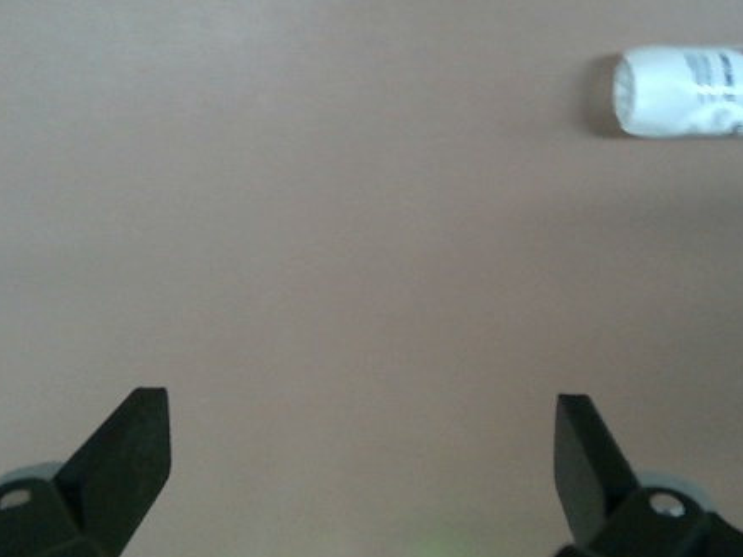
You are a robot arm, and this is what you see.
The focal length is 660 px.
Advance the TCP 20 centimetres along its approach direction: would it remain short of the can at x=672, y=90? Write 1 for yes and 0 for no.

1

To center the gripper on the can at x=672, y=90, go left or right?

Should be right.

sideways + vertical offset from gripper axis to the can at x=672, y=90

You'd move 22.2 centimetres right and 10.4 centimetres up.

